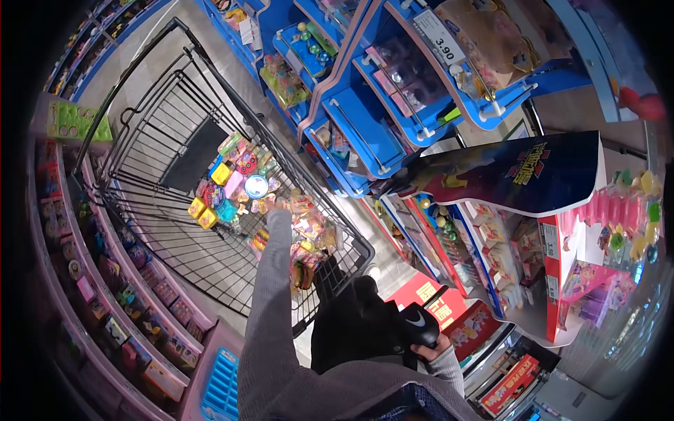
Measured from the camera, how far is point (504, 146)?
0.462m

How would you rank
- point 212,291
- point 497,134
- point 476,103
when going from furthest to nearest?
point 497,134, point 212,291, point 476,103

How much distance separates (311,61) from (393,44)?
30.0 cm

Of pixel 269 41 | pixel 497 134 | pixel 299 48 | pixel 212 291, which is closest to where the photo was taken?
pixel 212 291

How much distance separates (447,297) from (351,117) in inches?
63.07

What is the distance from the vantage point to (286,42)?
525 millimetres

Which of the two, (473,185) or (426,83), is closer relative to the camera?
(426,83)

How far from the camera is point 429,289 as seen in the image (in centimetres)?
154.9

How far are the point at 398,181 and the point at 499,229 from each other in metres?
0.440

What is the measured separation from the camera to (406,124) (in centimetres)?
45.7

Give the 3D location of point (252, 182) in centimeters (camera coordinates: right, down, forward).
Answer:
(-36.7, -11.0, 75.0)

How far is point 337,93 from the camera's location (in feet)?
1.985

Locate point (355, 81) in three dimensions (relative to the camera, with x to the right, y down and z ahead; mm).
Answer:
(18, -399, 574)

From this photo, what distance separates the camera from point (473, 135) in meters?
1.406

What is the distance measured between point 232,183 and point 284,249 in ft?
1.268

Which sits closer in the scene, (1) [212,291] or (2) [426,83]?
(2) [426,83]

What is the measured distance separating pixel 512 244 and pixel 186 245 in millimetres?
942

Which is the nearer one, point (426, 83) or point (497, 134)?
point (426, 83)

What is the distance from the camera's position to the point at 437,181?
1.995ft

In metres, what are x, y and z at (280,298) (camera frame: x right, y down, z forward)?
(-0.127, 0.157, 0.359)

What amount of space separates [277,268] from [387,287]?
1.178 metres

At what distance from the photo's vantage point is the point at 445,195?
1.680 feet

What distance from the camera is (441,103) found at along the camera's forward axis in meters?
0.448
